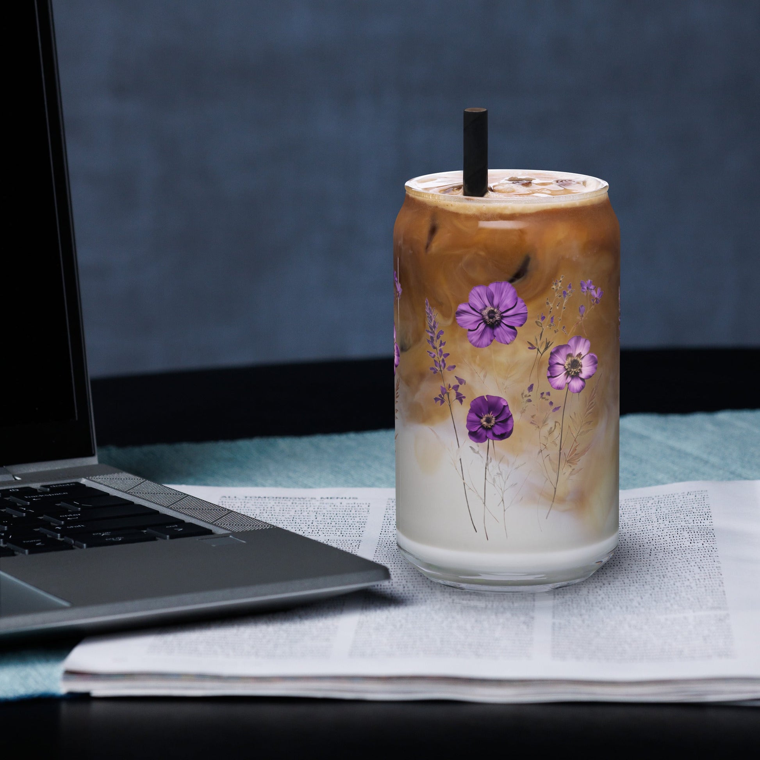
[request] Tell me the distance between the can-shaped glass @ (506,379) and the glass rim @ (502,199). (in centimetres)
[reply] 5.9 centimetres
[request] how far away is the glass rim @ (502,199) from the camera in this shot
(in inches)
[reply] 21.8 inches
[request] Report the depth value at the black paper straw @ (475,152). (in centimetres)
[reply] 56.0 centimetres
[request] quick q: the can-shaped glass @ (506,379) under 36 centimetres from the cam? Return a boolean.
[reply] False
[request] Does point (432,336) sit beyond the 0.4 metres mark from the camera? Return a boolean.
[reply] True
